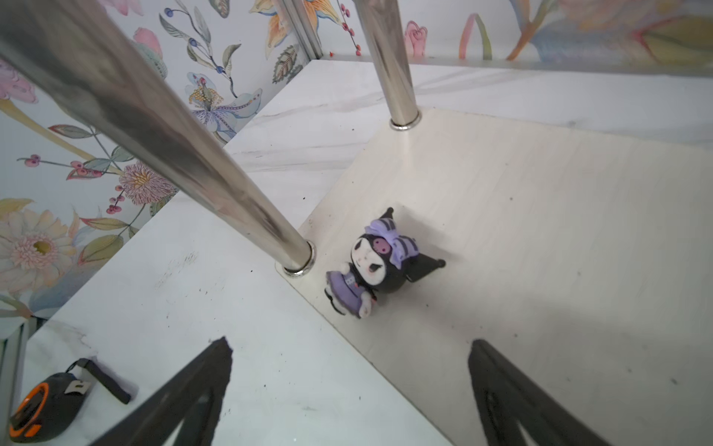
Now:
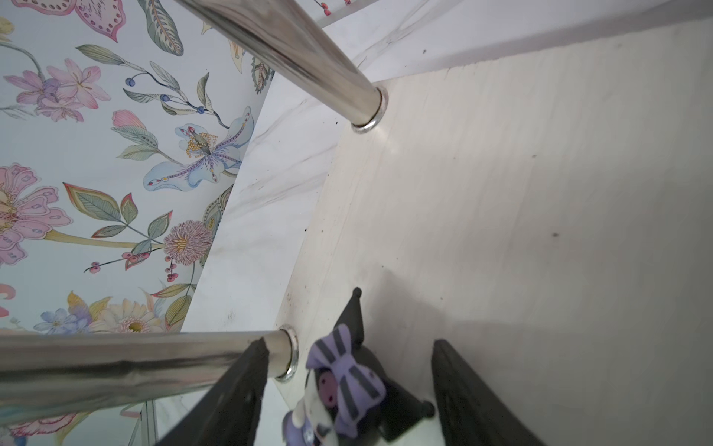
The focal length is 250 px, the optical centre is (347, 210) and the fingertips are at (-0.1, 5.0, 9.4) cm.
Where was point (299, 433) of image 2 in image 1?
[341, 280]
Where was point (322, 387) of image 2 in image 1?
[376, 245]
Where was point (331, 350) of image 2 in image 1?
[380, 226]
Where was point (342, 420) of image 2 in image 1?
[395, 258]
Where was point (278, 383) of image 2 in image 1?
[288, 277]
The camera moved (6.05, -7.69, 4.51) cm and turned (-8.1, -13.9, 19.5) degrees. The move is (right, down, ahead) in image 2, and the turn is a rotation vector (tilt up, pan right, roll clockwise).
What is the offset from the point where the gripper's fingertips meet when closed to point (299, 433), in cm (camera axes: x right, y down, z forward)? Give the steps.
Match in image 1: (341, 280)
Lens distortion: small
With the camera's turn undone = (341, 280) rotated by (8.1, 13.9, -19.5) degrees = (419, 233)
Shift in y = 233 - 433 = -200 px
Pixels from centre = 233 - 210 = 23 px
Depth = (focal length * move down - pixels from centre * move ahead) / shift = (250 * (-7.69) - 23 * 4.51) / (-200) = (-1922.5 - 103.73) / (-200) = -2026.23 / (-200) = 10.1 cm
Right of the camera ~ -1.9 cm
Down from the camera ~ 8.5 cm
Offset = (right, down, depth) - fingertips = (-1.9, 8.5, 10.1) - (-0.1, 5.0, 9.4) = (-1.8, 3.5, 0.7) cm
Between the fingers? no
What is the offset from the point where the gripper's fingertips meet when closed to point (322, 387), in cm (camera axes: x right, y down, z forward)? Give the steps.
Match in image 1: (376, 245)
Lens distortion: small
With the camera's turn undone = (376, 245) rotated by (8.1, 13.9, -19.5) degrees = (444, 188)
Shift in y = 188 - 387 = -199 px
Pixels from centre = 188 - 210 = -22 px
Depth = (focal length * move down - pixels from centre * move ahead) / shift = (250 * (-7.69) - (-22) * 4.51) / (-199) = (-1922.5 - (-99.22)) / (-199) = -1823.28 / (-199) = 9.2 cm
Right of the camera ~ -0.9 cm
Down from the camera ~ 6.1 cm
Offset = (right, down, depth) - fingertips = (-0.9, 6.1, 9.2) - (-0.1, 5.0, 9.4) = (-0.8, 1.1, -0.2) cm
Between the fingers? yes
